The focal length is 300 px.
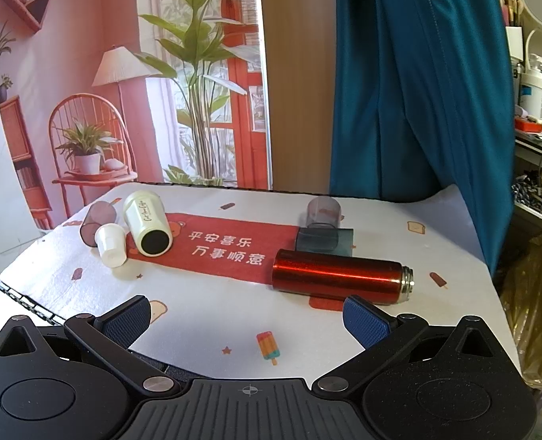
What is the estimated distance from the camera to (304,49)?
64.2cm

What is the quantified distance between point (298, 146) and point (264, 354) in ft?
1.97

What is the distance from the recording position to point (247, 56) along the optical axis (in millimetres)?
786

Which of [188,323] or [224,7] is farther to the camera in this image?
[224,7]

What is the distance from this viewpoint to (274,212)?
657 mm

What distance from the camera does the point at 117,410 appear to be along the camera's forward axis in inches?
1.69

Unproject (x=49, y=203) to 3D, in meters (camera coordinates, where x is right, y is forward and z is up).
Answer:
(-1.027, 1.102, 0.086)

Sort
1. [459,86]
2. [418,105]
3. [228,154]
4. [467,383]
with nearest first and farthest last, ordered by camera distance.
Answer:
[467,383] → [459,86] → [418,105] → [228,154]

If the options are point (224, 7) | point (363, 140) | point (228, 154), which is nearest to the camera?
point (363, 140)

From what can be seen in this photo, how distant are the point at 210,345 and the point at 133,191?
0.60 metres

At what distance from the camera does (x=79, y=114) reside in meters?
0.89

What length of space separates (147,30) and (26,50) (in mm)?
589

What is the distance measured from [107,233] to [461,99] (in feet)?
2.15

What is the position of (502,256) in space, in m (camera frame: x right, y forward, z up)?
(0.435, 0.426, -0.063)

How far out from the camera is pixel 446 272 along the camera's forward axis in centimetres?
45.1

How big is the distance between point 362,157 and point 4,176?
187.1 centimetres

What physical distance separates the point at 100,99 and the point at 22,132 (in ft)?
1.59

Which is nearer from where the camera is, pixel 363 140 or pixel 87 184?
pixel 363 140

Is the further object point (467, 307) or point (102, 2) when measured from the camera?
point (102, 2)

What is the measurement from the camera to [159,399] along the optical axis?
1.97 inches

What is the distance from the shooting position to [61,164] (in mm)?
1003

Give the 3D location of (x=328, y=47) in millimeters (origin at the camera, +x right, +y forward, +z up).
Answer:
(135, 584, 391)

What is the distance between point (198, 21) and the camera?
729 mm
